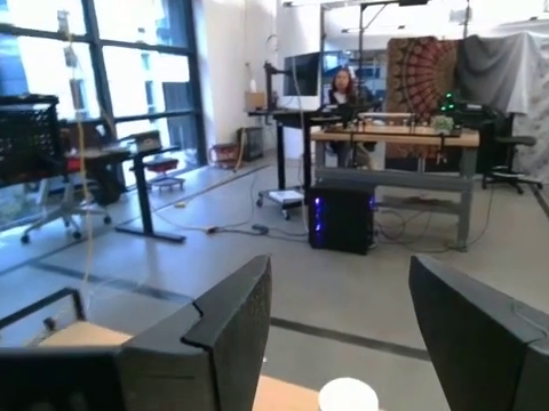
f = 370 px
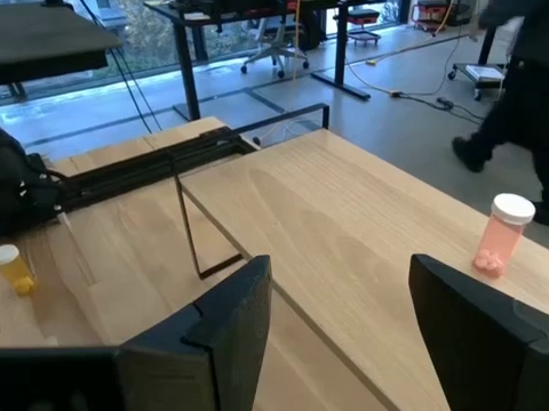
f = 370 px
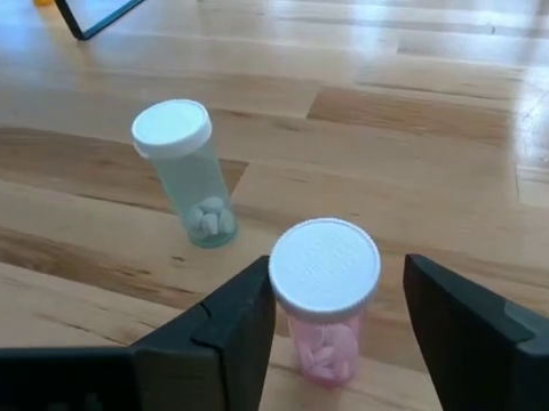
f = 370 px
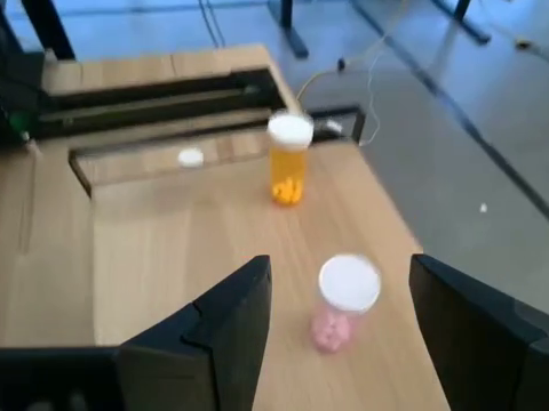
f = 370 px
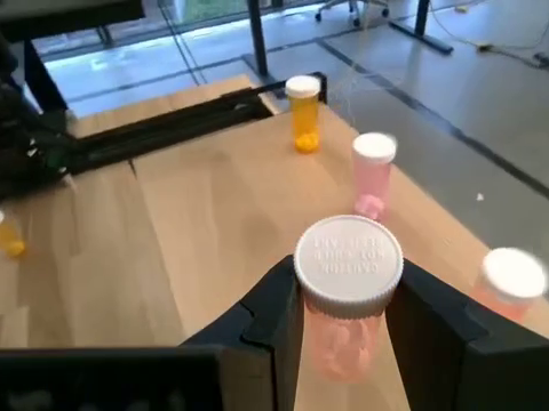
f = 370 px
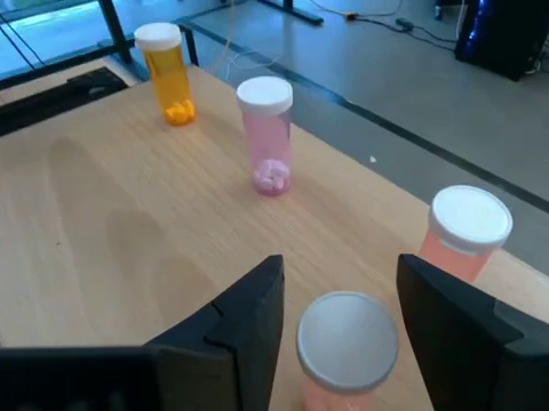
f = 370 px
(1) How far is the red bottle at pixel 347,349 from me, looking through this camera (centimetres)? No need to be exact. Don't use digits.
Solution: Nine centimetres
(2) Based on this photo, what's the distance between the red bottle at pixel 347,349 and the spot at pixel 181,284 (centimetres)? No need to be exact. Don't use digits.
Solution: Eleven centimetres
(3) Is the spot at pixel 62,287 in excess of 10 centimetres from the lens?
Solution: Yes
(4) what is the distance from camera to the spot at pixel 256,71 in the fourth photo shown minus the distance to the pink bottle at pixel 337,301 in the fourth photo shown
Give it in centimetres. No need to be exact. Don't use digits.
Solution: Forty-four centimetres
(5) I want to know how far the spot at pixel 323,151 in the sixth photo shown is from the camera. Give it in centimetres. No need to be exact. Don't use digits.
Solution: Twenty-four centimetres
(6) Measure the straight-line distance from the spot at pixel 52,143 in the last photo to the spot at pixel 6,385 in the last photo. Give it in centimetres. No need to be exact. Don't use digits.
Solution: Twenty-six centimetres
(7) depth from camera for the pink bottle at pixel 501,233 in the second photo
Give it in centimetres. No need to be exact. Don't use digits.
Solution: Twenty-five centimetres
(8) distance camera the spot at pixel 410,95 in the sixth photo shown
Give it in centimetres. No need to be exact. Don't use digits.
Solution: Two hundred six centimetres
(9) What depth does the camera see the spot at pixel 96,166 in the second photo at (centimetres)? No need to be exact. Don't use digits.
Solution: Seventy centimetres
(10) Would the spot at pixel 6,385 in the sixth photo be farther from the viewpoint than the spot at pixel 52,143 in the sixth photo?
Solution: No
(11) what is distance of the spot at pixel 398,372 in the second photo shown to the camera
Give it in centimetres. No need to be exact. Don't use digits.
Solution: Twenty-one centimetres
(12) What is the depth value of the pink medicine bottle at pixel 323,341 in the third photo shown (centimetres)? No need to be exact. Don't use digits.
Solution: Ten centimetres
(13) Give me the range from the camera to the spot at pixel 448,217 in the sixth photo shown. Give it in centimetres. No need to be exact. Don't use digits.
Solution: Twelve centimetres
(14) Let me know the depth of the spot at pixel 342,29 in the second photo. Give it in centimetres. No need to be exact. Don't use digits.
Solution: Two hundred ninety-three centimetres
